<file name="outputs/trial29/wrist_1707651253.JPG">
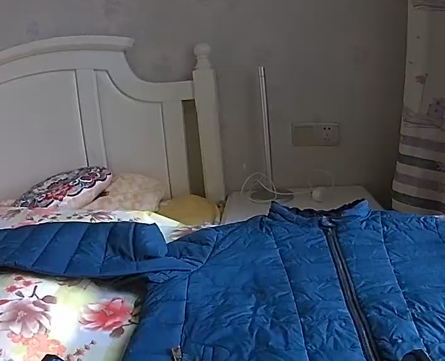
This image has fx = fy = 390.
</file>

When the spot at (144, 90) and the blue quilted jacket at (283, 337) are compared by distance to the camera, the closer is the blue quilted jacket at (283, 337).
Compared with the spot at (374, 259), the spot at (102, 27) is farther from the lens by 82.3 centimetres.
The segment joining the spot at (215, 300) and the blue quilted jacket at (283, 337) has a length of 12.0 centimetres.
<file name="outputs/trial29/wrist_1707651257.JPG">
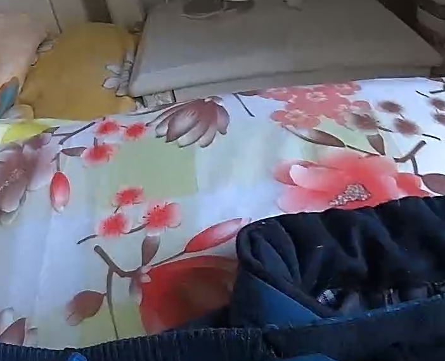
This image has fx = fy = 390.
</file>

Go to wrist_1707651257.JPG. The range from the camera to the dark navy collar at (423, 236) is 14.0 centimetres.
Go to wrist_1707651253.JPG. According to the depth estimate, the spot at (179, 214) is 127.6 centimetres from the camera.
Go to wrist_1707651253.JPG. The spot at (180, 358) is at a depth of 37.0 centimetres.
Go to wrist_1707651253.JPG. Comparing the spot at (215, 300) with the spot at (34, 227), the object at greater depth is the spot at (34, 227).
